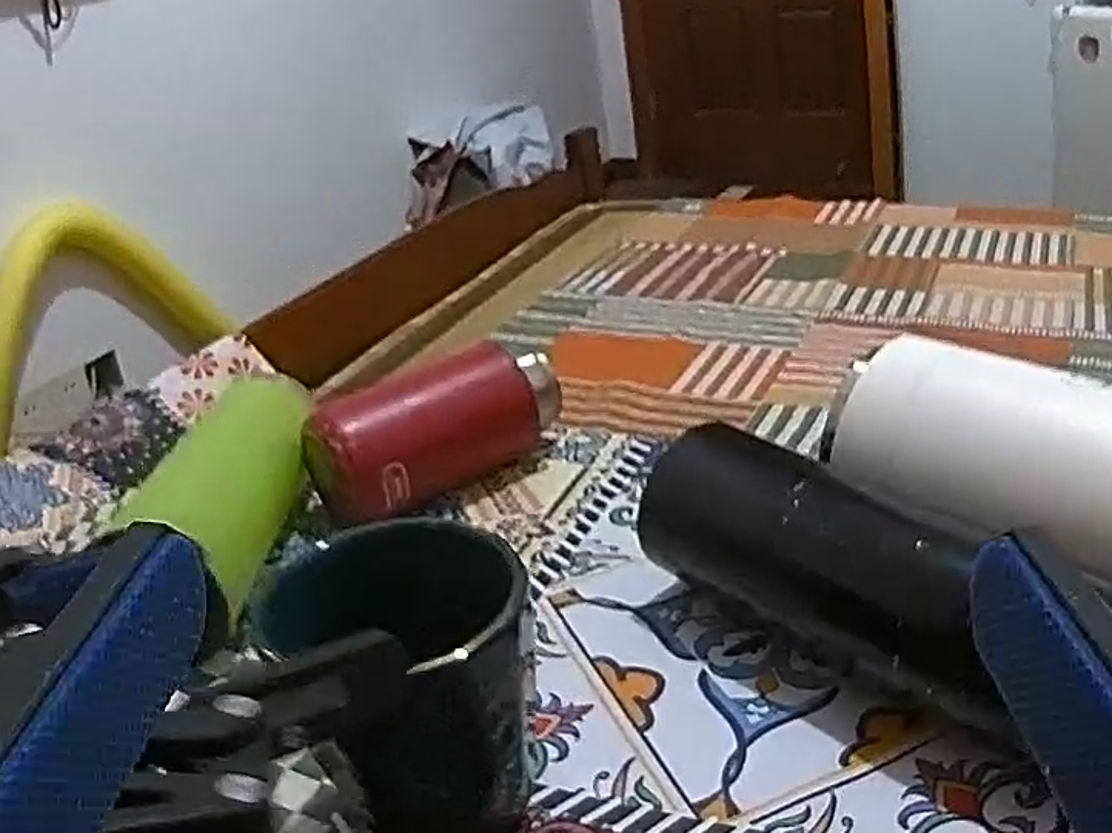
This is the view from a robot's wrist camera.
In a Cartesian frame with y pointing up over the image, would subtracting the y of the red bottle at (468, 414) from the y of the dark teal cup give a positive or negative number?
a: negative
b: positive
a
At a constant speed, which of the red bottle at (468, 414) or the dark teal cup would the camera reach later if heading straight for it?
a: the dark teal cup
b: the red bottle
b
To bring the camera into contact with one of the dark teal cup or the red bottle at (468, 414), which needs more travel?
a: the red bottle
b: the dark teal cup
a
